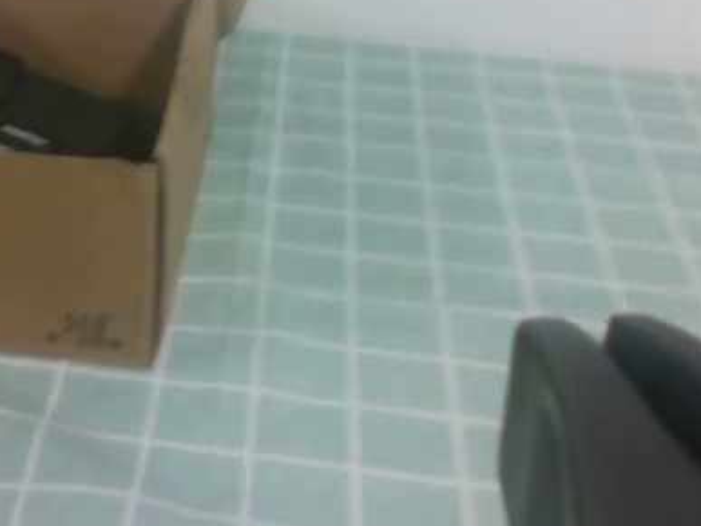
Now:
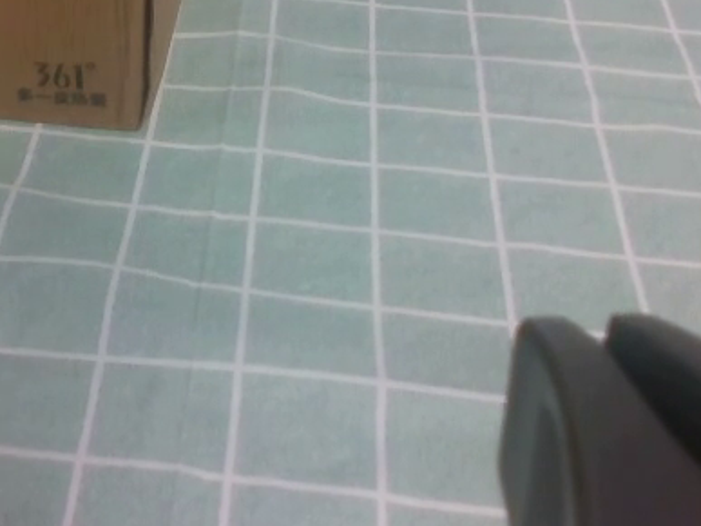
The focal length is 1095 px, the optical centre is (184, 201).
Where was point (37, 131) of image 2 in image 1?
[62, 368]
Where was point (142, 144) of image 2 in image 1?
[153, 382]
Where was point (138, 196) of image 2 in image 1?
[151, 432]
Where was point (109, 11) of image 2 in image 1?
[130, 276]
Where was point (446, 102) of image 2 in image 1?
[415, 346]
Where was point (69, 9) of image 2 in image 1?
[97, 274]
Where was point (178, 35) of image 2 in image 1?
[183, 279]
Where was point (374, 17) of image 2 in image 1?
[351, 265]
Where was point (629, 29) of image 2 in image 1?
[571, 282]
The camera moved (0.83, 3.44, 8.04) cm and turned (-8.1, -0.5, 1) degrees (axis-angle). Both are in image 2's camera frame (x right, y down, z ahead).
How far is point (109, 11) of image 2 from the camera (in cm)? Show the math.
Same point in image 1: (130, 276)
Lens distortion: small
Corrected for the turn = (130, 276) rotated by (8.1, 0.5, -1) degrees = (140, 122)
Parallax in y = 122 - 11 = 111 px
Pixels from centre = 122 - 201 = -79 px
Depth = (focal length · move down - pixels from centre · move ahead) / parallax = (1095 · 3.44 - (-79) · 8.04) / 111 = (3766.8 - (-635.16)) / 111 = 4401.96 / 111 = 39.7 cm
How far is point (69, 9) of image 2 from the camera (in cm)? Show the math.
Same point in image 1: (97, 274)
Lens distortion: small
Corrected for the turn = (97, 274) rotated by (8.1, 0.5, -1) degrees = (107, 120)
Parallax in y = 120 - 9 = 111 px
Pixels from centre = 120 - 201 = -81 px
Depth = (focal length · move down - pixels from centre · move ahead) / parallax = (1095 · 3.44 - (-81) · 8.04) / 111 = (3766.8 - (-651.24)) / 111 = 4418.04 / 111 = 39.8 cm
